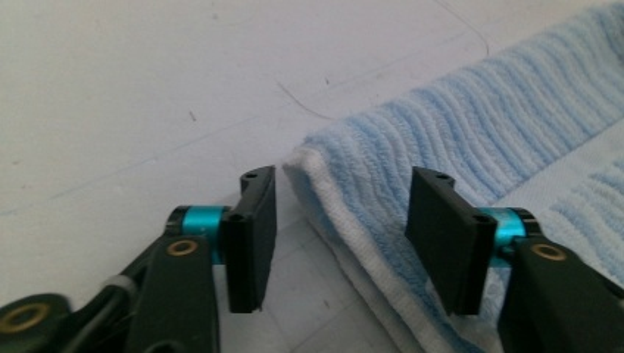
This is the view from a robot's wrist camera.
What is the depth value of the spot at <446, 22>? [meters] About 0.207 m.
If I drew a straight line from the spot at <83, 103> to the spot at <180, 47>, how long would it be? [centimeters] About 5.0 cm.
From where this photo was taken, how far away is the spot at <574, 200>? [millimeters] About 135 mm.
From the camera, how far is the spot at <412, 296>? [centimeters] About 8.8 cm.
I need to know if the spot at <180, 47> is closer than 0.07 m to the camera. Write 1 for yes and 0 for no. 0
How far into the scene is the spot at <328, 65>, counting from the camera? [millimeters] About 163 mm.
